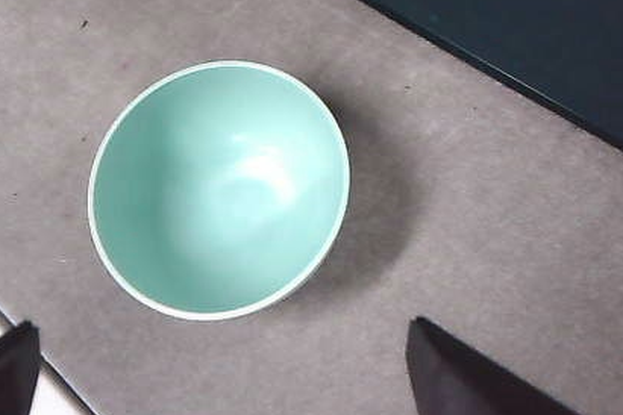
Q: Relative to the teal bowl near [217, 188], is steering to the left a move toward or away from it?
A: Toward
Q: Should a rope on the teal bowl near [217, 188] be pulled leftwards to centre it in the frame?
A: No
